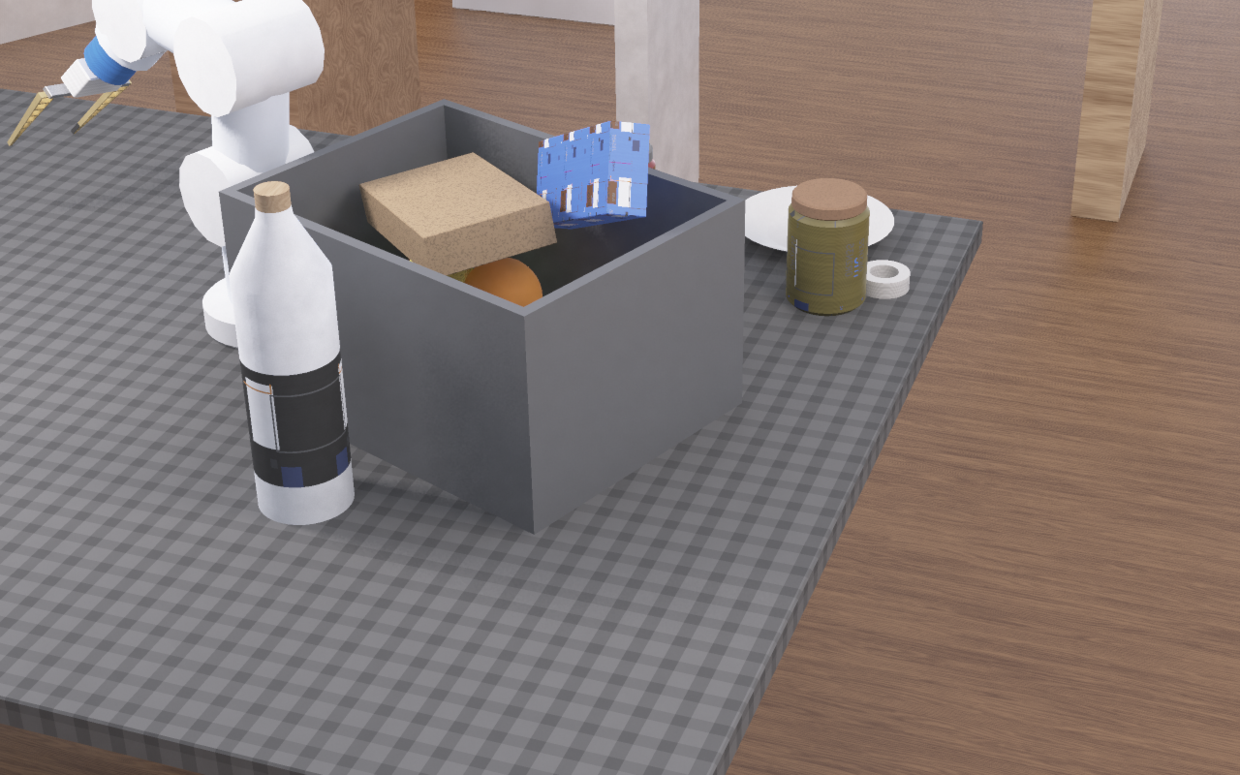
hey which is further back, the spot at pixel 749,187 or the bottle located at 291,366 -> the spot at pixel 749,187
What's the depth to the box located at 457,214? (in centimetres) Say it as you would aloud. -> one hundred eighty-six centimetres
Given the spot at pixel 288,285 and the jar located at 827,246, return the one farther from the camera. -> the jar located at 827,246
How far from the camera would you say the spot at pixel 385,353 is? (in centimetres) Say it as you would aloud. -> one hundred eighty-two centimetres
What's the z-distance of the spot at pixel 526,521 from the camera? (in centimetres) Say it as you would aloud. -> one hundred seventy-eight centimetres
